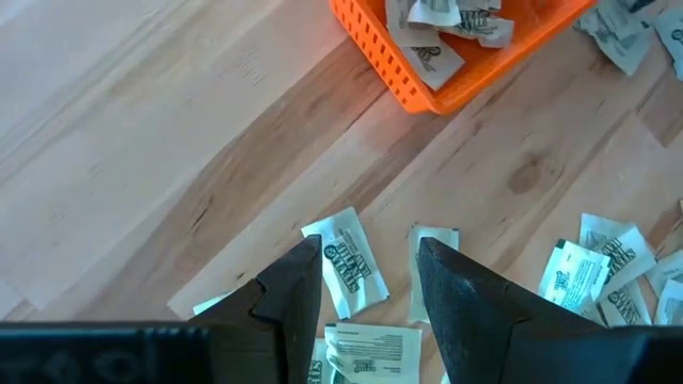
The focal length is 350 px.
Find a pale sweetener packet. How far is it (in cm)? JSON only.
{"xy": [374, 351], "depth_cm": 21.1}
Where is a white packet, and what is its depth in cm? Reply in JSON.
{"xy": [352, 275], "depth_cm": 21.6}
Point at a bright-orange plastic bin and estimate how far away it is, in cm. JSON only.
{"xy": [359, 15], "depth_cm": 18.5}
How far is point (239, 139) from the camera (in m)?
0.212
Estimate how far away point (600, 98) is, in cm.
25.5
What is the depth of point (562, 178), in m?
0.246
